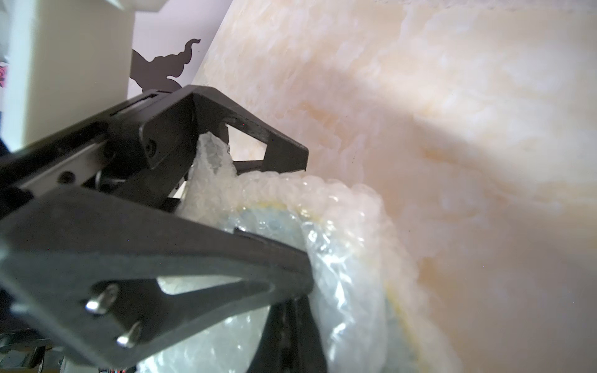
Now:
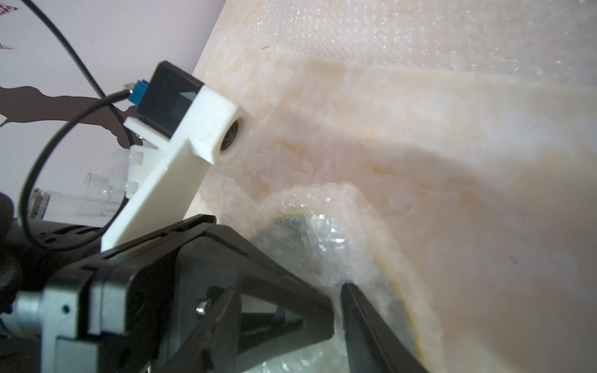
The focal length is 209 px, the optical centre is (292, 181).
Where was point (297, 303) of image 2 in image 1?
moved
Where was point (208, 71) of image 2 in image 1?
[236, 21]
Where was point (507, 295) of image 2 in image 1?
out of view
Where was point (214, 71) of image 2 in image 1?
[242, 21]
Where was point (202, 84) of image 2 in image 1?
moved
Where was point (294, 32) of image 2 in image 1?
out of view
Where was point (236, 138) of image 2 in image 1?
moved
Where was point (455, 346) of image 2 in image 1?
out of view
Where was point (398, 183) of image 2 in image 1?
[460, 177]
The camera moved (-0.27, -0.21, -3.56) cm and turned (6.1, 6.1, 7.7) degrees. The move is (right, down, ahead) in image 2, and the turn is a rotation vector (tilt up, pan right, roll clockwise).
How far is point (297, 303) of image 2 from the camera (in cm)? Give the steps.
In image 1: it moved, so can't triangulate
Estimated depth: about 10.3 cm
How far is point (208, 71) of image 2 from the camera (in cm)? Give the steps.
In image 1: (236, 21)
Lens distortion: small, but non-square pixels can throw off triangulation
Estimated depth: about 42.4 cm
